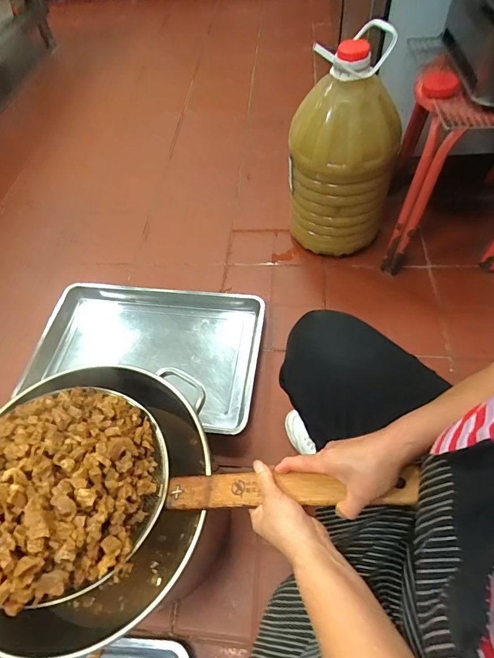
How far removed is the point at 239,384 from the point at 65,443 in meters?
0.492

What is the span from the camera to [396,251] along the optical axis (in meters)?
1.021

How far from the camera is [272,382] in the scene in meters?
0.931

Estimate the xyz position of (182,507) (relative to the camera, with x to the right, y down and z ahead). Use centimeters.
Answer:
(-8.1, 22.4, 46.4)

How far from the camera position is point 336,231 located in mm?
1045

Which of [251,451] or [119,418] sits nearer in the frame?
[119,418]

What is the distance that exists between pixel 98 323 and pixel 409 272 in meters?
0.914

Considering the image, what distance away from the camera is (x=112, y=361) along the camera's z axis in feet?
3.404

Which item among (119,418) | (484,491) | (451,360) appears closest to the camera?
(484,491)

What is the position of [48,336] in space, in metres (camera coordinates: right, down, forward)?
(-0.570, 0.020, 1.063)

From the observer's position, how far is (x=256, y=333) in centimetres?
98.4

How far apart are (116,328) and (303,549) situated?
2.780ft

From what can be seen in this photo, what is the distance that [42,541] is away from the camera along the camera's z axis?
0.392 meters

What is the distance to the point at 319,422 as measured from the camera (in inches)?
22.79

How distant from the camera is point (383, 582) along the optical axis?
37.2cm

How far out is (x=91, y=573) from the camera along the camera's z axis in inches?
16.32

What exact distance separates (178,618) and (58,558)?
0.407 metres

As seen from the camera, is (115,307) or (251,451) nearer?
(251,451)

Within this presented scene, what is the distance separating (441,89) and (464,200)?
1.757 ft

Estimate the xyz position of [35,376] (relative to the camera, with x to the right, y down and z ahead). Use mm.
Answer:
(-601, 134, 1051)

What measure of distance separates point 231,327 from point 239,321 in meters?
0.029

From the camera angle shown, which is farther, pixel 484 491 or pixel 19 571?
pixel 19 571

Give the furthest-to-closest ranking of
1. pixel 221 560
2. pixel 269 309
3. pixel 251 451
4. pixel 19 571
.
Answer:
pixel 269 309
pixel 251 451
pixel 221 560
pixel 19 571
